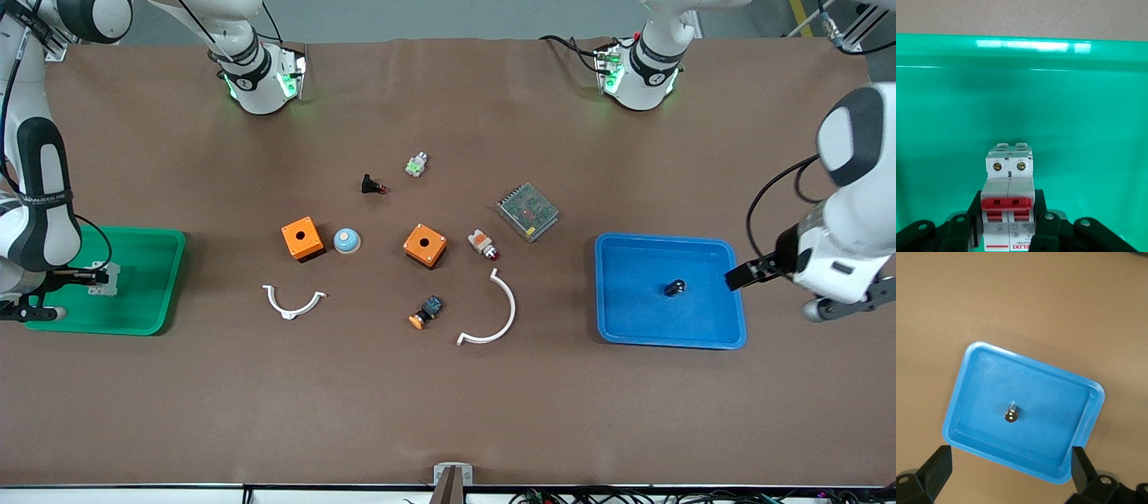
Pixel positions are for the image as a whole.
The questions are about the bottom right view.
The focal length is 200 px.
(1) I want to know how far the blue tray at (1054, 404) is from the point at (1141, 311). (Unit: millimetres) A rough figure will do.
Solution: 292 millimeters
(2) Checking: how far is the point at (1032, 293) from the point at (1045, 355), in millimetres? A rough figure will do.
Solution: 146 millimeters
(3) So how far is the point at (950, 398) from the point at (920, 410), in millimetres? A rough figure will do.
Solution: 86 millimeters
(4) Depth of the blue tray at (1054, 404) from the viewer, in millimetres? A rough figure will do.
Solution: 495 millimeters
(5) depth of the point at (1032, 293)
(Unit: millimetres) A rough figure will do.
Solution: 469 millimeters
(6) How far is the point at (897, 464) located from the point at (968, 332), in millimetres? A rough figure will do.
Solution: 403 millimeters
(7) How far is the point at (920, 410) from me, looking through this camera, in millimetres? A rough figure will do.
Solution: 521 millimeters
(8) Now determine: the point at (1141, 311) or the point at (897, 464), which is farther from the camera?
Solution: The point at (897, 464)
